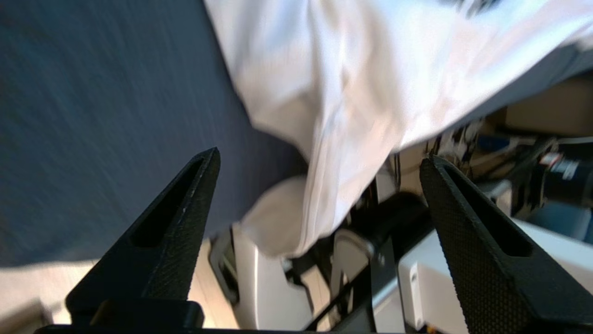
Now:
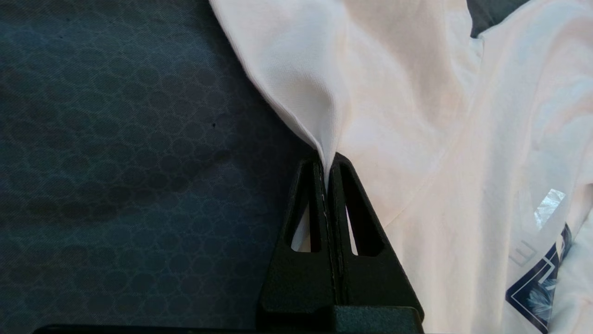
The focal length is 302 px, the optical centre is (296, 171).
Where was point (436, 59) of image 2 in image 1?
out of view
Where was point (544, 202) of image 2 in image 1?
out of view
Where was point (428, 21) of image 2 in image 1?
out of view
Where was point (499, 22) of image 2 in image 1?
out of view
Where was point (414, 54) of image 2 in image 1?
out of view
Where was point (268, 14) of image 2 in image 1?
out of view
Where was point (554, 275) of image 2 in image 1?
out of view
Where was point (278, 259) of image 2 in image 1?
on the gripper
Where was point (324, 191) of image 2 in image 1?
on the gripper
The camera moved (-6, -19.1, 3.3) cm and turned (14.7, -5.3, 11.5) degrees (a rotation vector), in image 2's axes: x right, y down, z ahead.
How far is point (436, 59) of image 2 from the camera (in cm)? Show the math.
Match in image 1: out of view, so can't triangulate
Depth ≈ 16.5 cm
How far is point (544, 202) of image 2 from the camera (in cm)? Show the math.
Match in image 1: out of view, so can't triangulate
Depth ≈ 22.4 cm
